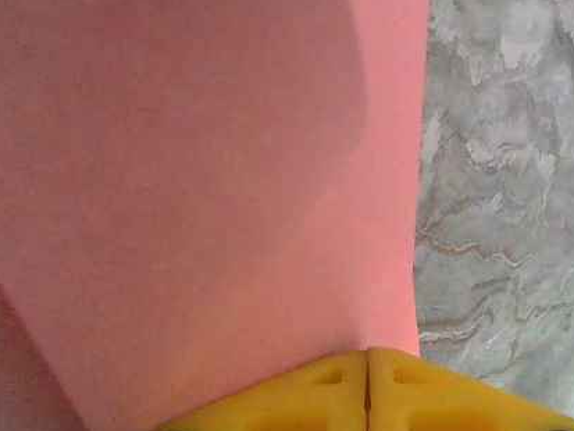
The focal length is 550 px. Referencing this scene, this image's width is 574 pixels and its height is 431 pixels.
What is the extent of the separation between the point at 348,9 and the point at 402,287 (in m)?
0.053

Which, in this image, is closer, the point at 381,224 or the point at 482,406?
the point at 482,406

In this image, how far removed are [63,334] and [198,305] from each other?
0.61 inches

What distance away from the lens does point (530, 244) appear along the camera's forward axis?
144 millimetres

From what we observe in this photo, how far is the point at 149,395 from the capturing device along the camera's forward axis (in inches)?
2.62

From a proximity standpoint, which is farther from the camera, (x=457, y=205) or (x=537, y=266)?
(x=537, y=266)

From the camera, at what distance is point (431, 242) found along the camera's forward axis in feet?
0.343

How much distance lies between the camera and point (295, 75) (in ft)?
0.218

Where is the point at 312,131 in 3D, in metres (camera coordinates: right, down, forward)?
(0.003, -0.011, 0.071)

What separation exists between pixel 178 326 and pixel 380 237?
0.037 m

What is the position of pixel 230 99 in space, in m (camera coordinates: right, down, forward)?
(-0.006, -0.013, 0.061)

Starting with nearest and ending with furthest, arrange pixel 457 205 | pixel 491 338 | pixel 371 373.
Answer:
pixel 371 373
pixel 457 205
pixel 491 338

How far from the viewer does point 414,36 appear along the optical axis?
3.16 inches

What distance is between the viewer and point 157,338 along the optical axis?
65 mm

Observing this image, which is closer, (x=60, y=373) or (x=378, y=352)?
(x=60, y=373)

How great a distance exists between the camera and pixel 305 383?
79mm

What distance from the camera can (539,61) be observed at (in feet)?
0.374

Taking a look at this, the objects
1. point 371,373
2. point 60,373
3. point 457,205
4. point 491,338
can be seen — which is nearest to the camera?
point 60,373

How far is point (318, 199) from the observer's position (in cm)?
7.6

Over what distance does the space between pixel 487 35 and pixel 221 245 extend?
2.53 inches

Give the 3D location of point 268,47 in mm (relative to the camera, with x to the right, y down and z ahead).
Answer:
(-2, -19, 62)

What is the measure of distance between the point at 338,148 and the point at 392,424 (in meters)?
0.036
